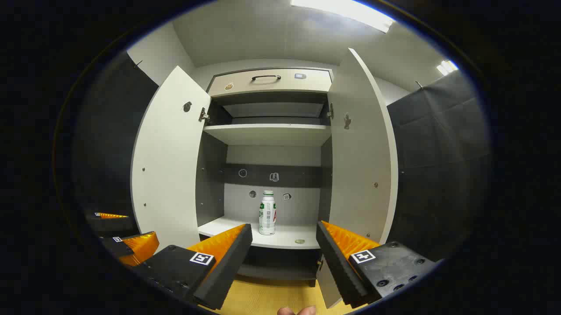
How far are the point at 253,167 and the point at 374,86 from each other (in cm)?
65.5

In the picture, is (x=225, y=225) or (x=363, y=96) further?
(x=225, y=225)

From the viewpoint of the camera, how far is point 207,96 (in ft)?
1.438

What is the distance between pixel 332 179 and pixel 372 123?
28.1 centimetres

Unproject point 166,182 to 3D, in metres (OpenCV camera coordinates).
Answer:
(-0.308, 0.065, 0.278)

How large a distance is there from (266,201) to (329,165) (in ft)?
0.922

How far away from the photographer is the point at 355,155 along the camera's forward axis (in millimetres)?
260

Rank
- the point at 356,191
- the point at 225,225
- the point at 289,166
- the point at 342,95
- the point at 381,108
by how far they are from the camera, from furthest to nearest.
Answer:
the point at 289,166, the point at 225,225, the point at 342,95, the point at 356,191, the point at 381,108

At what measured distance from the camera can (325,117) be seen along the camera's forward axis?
20.73 inches

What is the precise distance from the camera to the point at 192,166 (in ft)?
1.339

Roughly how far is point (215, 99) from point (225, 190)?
1.717 feet

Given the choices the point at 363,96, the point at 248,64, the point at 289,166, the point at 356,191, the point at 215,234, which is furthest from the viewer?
the point at 248,64

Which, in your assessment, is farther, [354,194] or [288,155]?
[288,155]

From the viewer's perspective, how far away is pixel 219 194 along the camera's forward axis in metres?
0.636

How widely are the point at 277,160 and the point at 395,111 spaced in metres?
1.101

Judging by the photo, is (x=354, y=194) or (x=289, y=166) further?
(x=289, y=166)

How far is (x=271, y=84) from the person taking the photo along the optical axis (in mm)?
462

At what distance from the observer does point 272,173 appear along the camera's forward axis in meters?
0.711

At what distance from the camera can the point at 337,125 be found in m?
0.367

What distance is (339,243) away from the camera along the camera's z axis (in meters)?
0.090

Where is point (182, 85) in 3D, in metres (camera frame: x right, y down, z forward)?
(-0.294, -0.258, 0.282)

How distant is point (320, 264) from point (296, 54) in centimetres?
277.9

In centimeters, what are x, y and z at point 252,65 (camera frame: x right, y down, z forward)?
(-46.0, -174.3, 172.4)
